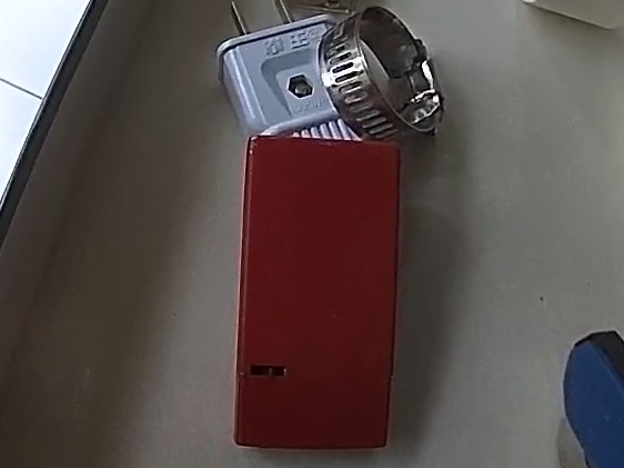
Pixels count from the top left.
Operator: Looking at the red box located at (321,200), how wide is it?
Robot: Around 1.3 inches across.
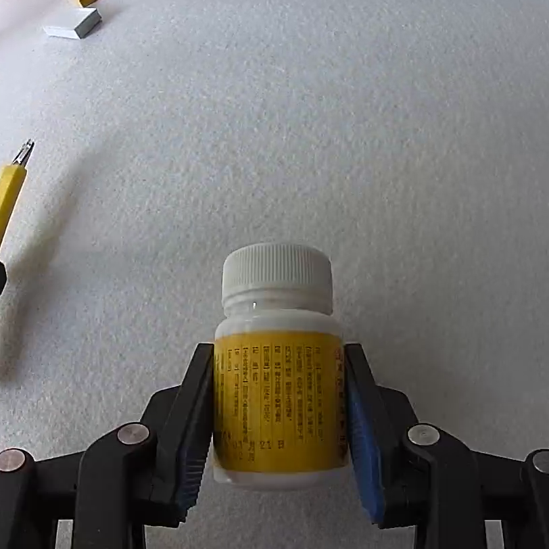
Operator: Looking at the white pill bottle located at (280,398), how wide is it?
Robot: Around 1.2 inches across.
